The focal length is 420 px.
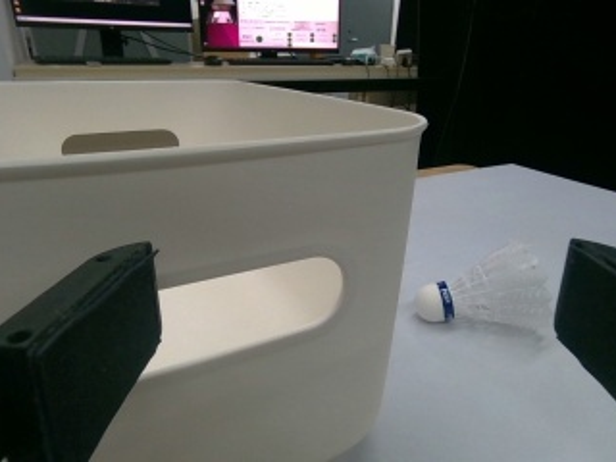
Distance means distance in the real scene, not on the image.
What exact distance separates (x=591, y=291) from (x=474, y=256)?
1.037ft

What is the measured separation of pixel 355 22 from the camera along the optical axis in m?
2.898

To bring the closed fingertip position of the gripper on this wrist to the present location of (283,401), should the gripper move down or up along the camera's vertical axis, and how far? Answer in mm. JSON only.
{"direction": "down", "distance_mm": 53}

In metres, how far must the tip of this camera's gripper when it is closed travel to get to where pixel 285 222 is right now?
0.020

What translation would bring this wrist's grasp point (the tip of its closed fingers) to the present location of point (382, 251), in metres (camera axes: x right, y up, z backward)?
(0.015, 0.000, -0.030)

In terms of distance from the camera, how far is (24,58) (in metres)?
1.409

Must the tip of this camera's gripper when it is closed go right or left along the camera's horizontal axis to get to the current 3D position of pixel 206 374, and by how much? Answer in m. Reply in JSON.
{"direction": "left", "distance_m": 0.041}

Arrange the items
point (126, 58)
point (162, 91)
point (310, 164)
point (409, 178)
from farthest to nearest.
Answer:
point (126, 58) > point (162, 91) > point (409, 178) > point (310, 164)

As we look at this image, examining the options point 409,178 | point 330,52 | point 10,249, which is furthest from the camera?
point 330,52

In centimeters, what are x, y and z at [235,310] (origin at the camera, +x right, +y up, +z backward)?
(-4.8, -5.4, -28.1)

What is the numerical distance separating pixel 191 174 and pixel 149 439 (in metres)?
0.082

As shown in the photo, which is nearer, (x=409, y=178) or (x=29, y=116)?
(x=409, y=178)

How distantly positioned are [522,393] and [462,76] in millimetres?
1445

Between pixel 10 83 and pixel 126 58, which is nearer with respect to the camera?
pixel 10 83

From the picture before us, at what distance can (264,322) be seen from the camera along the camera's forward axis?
0.267 metres

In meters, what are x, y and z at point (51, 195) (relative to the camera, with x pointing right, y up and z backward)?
(-0.054, 0.008, -0.089)

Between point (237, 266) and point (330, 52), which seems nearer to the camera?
point (237, 266)

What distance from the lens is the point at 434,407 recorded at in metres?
0.217

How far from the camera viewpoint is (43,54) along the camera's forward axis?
1.884 meters

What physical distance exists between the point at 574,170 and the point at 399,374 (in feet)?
3.849

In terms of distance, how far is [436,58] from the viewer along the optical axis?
1.493 meters

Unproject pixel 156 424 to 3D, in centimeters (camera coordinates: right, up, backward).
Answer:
(-4.5, -5.8, -12.4)

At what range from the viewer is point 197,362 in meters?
0.123

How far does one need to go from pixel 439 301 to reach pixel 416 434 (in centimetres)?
9.9

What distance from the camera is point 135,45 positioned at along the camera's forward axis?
1925 millimetres

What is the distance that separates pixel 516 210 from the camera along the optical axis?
49.3 centimetres

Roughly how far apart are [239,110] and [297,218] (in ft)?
0.698
